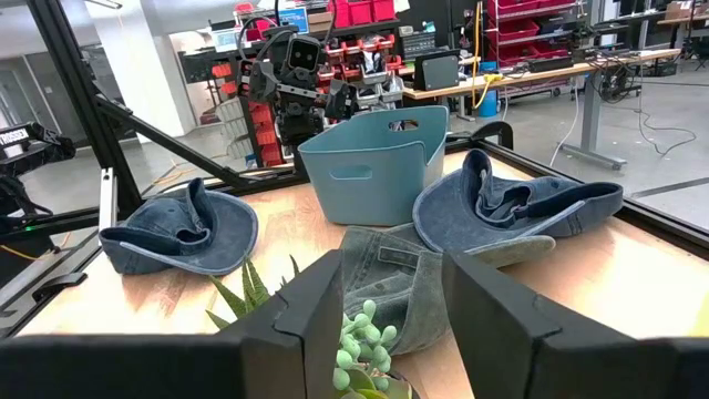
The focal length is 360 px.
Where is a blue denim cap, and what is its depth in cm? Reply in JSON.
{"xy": [479, 210], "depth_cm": 45.5}
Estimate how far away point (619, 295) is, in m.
0.314
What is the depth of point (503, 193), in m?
0.479
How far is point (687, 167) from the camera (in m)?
2.484
